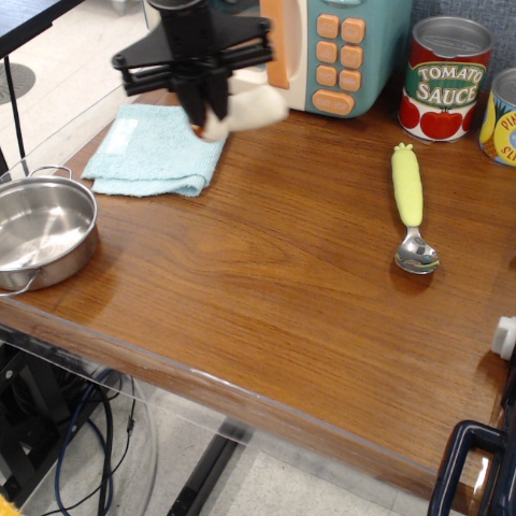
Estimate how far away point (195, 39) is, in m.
0.39
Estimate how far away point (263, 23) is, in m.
0.41
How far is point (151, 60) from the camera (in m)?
0.41
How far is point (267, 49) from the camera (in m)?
0.43
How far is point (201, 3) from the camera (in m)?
0.37
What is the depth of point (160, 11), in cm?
36.5
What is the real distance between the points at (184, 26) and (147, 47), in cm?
3.8
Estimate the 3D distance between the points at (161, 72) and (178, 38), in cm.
3.9
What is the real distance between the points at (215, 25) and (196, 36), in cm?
2.9
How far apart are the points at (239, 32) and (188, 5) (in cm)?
5.6
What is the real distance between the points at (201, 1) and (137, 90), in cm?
8.7
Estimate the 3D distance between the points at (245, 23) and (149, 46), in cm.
6.2
